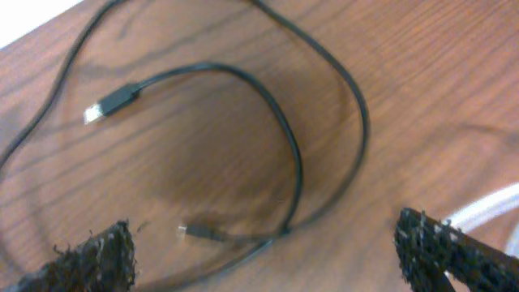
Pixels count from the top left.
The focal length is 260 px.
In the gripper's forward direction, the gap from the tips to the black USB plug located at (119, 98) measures 5.0 inches.
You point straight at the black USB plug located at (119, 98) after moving 4.2 inches left and 0.8 inches up.
